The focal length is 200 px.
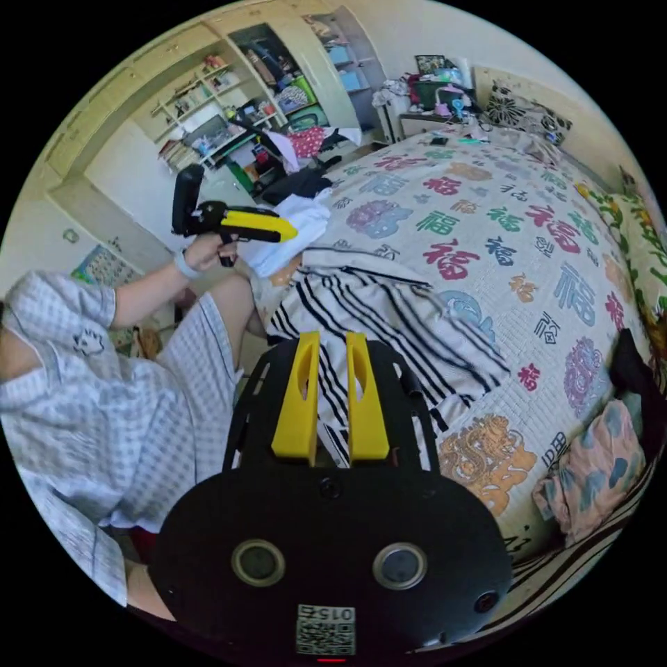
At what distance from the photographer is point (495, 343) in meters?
0.274

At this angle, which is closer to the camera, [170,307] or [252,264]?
[252,264]

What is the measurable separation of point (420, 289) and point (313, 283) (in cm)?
24.4

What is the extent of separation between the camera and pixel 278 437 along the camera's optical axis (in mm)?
63

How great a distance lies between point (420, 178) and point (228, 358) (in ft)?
2.709

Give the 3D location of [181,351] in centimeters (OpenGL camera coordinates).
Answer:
(-34.3, -2.5, -35.8)

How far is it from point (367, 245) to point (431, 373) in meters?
0.339

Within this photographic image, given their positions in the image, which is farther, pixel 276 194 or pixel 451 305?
pixel 276 194

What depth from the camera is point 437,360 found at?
300mm

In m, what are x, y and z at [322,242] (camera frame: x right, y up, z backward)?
(-0.033, 0.275, -0.514)

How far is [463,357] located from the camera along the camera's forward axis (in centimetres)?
28.7

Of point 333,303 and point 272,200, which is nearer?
point 333,303

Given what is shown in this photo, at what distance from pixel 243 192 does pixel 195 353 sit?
85.67 inches

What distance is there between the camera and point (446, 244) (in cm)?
37.4

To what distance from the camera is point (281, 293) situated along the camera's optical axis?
0.487m

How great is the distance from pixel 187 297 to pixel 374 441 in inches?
84.37

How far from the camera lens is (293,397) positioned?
77 mm

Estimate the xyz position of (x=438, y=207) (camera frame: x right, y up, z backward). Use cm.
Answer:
(29.1, 36.9, -42.6)

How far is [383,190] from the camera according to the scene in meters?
0.530

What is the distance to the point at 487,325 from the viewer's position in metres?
0.289

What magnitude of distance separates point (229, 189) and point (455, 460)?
8.420ft

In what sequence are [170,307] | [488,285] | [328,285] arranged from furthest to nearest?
[170,307] → [328,285] → [488,285]

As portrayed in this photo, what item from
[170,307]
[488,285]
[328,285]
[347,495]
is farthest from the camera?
[170,307]
